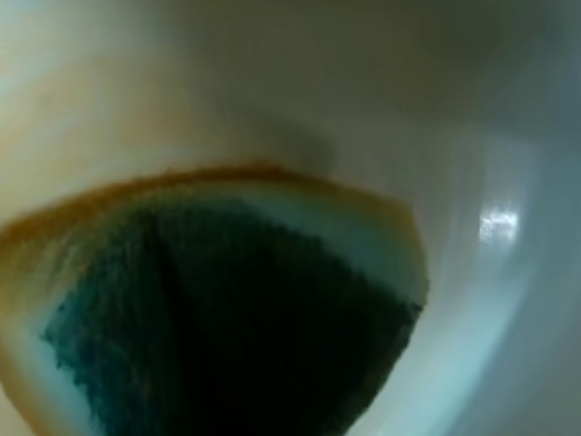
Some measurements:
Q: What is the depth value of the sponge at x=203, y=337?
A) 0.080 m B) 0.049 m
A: A
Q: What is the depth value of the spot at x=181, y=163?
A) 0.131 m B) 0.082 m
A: B
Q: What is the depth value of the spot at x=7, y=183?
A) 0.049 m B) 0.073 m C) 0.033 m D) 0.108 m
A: B
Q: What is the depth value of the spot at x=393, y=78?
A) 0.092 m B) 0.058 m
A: A
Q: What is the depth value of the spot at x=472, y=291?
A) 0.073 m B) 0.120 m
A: B
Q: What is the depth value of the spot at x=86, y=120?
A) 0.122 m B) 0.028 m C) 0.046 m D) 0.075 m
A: D
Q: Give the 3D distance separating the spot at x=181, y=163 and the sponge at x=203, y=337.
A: 0.022 m
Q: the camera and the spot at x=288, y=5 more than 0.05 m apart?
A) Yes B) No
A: A
